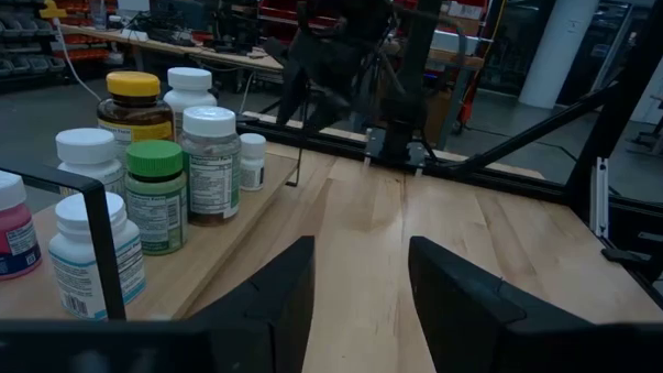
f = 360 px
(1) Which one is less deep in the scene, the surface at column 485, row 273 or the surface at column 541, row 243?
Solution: surface at column 485, row 273
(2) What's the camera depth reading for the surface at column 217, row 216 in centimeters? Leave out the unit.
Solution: 38.5
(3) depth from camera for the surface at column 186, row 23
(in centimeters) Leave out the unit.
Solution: 319.6
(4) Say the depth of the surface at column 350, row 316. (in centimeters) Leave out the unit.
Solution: 36.0
